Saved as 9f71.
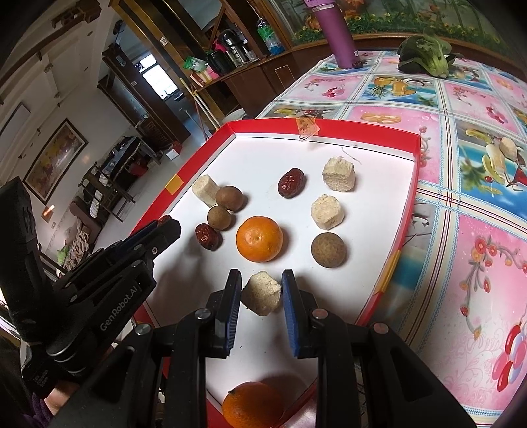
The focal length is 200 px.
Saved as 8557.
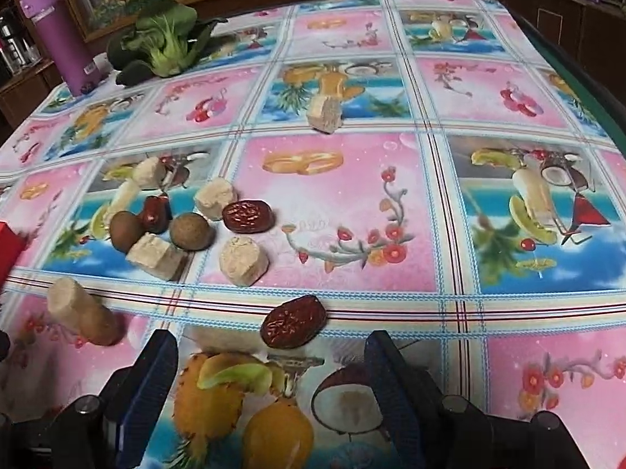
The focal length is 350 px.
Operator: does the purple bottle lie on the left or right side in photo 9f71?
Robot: right
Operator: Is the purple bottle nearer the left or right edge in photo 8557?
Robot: left
